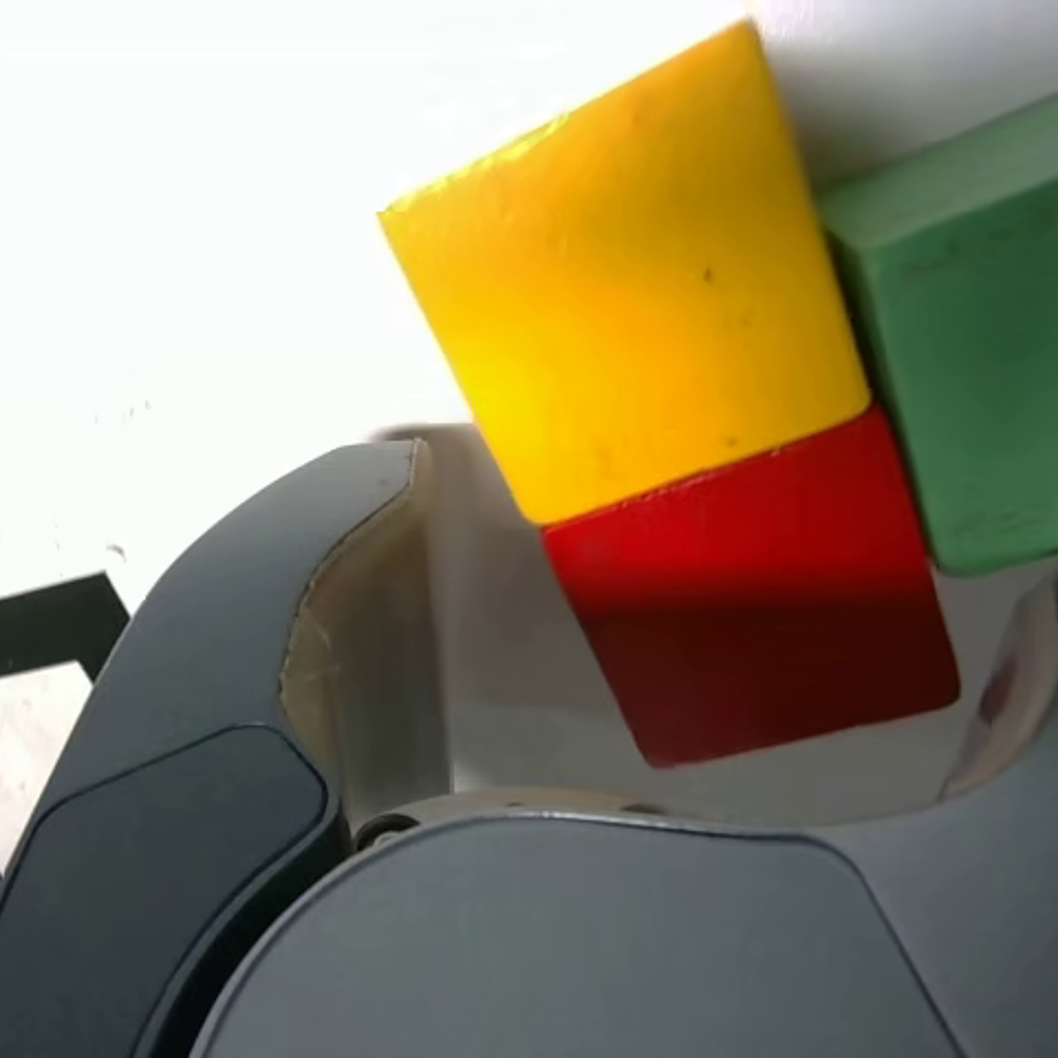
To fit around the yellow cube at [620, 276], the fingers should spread 1.6 inches.
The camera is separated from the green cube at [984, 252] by 3.2 inches.
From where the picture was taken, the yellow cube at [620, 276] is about 3.6 inches away.
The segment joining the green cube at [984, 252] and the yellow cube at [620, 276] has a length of 1.3 inches.
